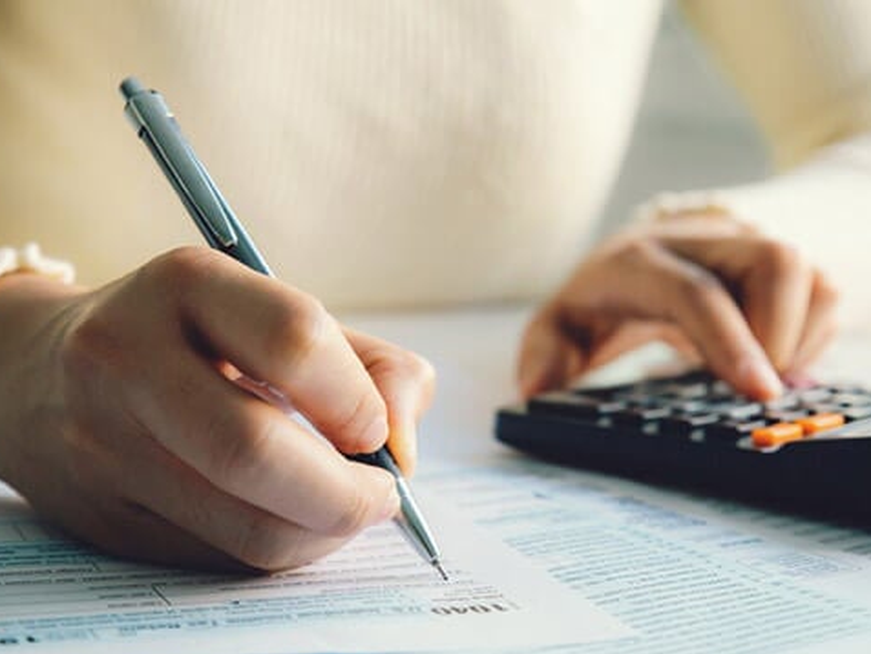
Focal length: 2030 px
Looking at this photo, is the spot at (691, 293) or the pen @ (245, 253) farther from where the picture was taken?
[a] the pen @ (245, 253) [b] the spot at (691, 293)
b
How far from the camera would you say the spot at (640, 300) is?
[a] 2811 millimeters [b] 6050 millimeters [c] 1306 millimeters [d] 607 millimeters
d
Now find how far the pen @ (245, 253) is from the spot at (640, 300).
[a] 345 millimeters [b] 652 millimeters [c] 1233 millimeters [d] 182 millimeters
d
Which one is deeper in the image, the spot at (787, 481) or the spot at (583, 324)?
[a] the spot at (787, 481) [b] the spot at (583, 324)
b
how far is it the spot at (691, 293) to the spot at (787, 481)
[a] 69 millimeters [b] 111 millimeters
b
